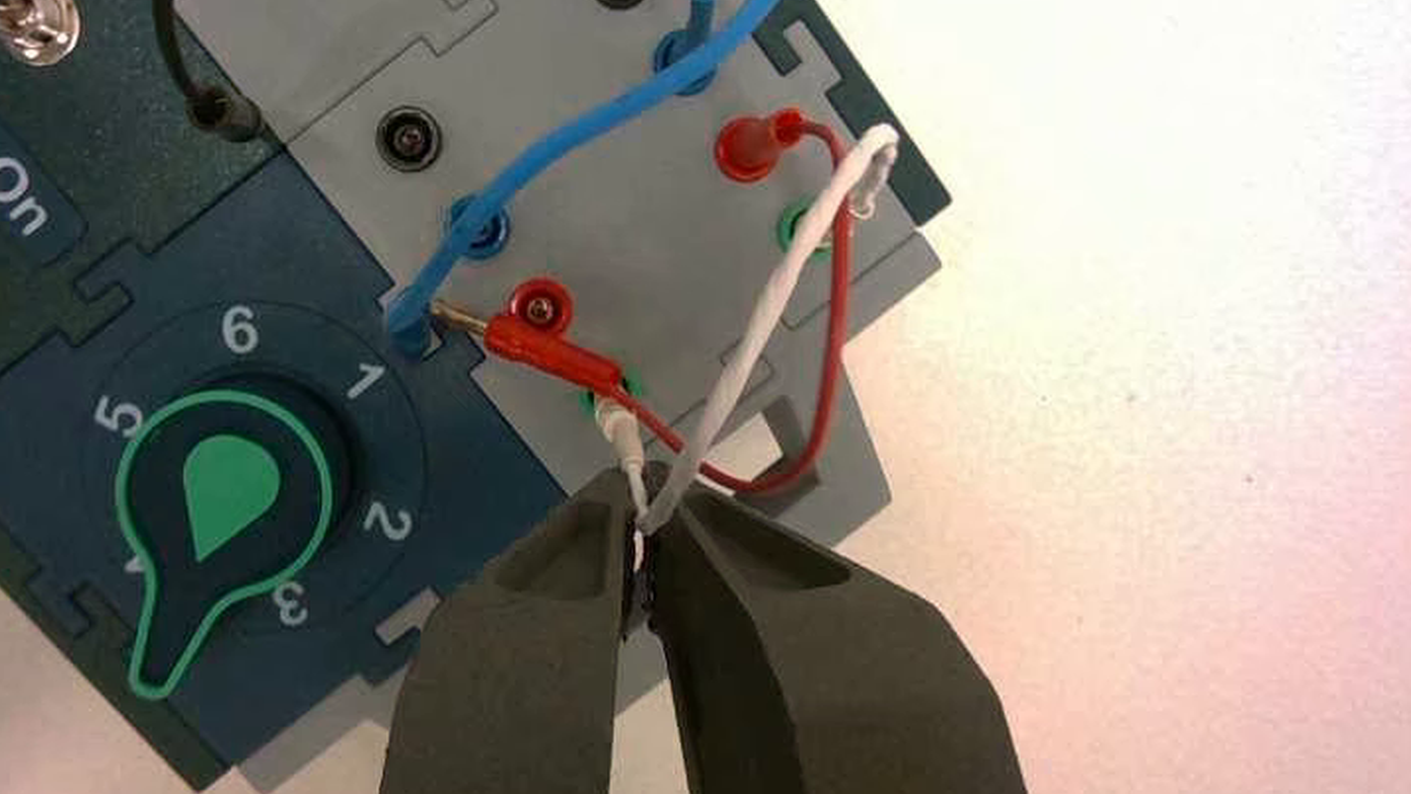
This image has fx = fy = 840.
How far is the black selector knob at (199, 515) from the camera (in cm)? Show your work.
Actual span: about 3.9 cm
Opposite edges: (131, 441), (268, 589)
Span in the image = sqrt((268 - 131)^2 + (589 - 441)^2) = 202 px
Depth = focal length * actual span / span in the image = 840 * 3.9 / 202 = 16.2 cm
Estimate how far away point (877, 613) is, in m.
0.08
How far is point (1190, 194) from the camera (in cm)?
28.2
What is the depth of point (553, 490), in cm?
19.0
